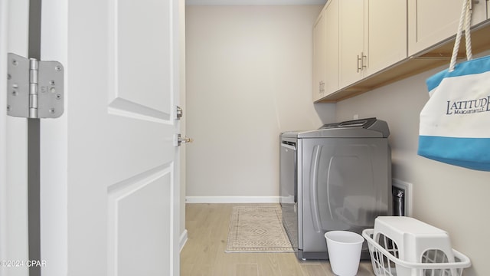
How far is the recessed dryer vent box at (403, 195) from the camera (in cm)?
170.1
